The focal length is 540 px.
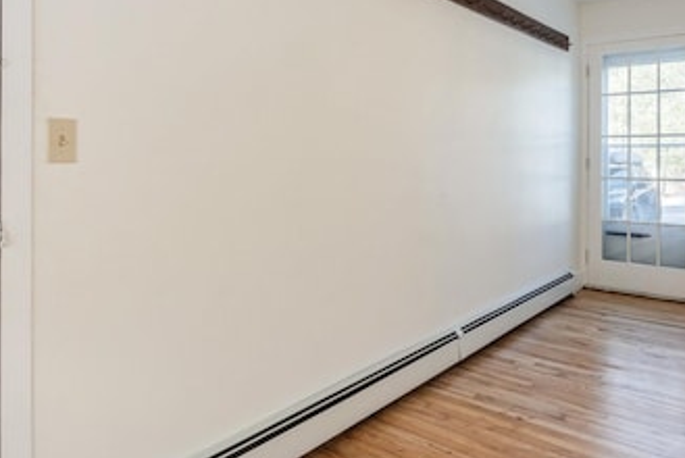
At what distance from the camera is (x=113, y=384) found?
1688 mm

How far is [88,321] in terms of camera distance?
1.62m

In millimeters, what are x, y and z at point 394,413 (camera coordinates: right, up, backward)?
(261, -859, -2666)

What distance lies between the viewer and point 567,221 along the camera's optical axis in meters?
4.51

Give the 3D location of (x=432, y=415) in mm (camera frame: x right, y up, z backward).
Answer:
(437, -865, -2636)

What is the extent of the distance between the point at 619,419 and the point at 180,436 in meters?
1.92

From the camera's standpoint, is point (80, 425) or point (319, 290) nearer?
point (80, 425)

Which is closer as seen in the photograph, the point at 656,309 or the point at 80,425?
the point at 80,425

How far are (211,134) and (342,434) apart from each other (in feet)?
4.74

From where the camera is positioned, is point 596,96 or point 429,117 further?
point 596,96

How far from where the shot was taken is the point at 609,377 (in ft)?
9.66

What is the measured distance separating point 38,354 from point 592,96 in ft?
14.9

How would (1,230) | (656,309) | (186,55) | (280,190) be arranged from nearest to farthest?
(1,230), (186,55), (280,190), (656,309)

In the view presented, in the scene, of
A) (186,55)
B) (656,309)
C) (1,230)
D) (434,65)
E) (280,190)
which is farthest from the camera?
(656,309)

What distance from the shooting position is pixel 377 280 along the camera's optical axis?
8.55 feet

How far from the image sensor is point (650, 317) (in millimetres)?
3942

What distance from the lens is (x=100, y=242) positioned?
1.61 meters

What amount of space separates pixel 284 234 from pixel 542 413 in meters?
1.53

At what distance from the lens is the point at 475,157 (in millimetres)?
3226

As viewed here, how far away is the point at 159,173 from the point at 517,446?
5.93 feet

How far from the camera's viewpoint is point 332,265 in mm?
2359

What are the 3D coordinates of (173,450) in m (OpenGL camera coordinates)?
(-0.53, -0.70, -1.87)

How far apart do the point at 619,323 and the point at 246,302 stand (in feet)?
9.80
